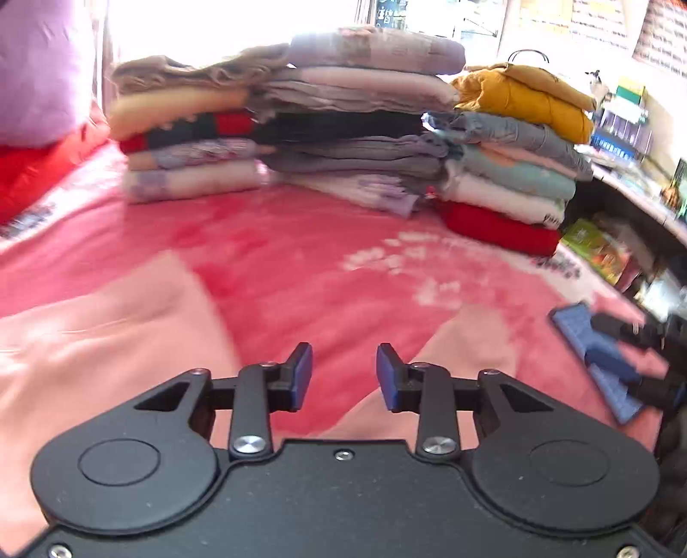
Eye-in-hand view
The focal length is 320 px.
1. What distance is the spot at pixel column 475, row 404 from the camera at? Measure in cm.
Around 8.9 cm
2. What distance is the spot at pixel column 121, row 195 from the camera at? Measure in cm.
Around 37.6 cm
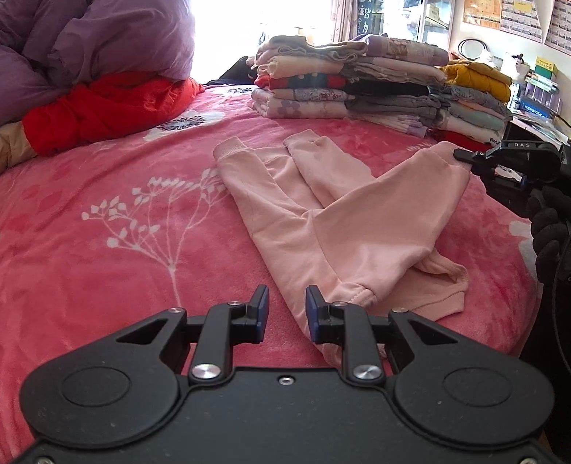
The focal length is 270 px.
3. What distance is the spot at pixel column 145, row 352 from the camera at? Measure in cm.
Around 6.3 cm
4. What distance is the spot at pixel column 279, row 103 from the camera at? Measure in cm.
Around 57.1 cm
